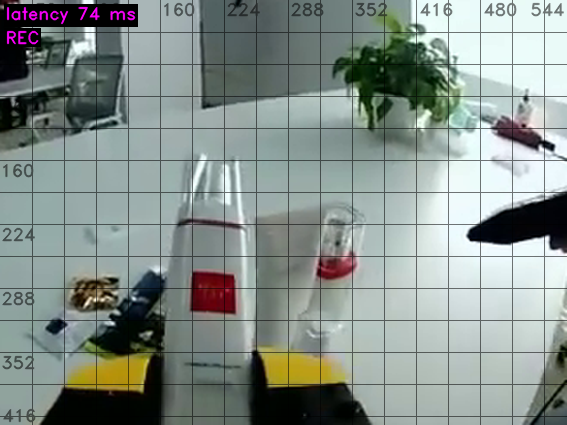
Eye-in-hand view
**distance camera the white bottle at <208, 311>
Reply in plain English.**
The depth of the white bottle at <208, 311> is 11.0 centimetres.

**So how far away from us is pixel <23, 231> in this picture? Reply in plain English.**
The camera is separated from pixel <23, 231> by 48.9 centimetres.

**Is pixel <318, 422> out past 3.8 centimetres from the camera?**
Yes.

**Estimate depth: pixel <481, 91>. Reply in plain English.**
Relative to the camera, pixel <481, 91> sits at a depth of 204.3 centimetres.

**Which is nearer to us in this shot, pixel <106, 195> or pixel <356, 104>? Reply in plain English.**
The nearer to the camera, of pixel <106, 195> and pixel <356, 104>, is pixel <106, 195>.

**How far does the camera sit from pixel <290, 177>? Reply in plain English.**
The depth of pixel <290, 177> is 75.1 centimetres.

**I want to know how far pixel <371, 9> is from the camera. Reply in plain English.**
Measured from the camera, pixel <371, 9> is 234.2 centimetres away.

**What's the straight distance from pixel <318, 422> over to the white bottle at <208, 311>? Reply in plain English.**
The direct distance between pixel <318, 422> and the white bottle at <208, 311> works out to 5.3 centimetres.

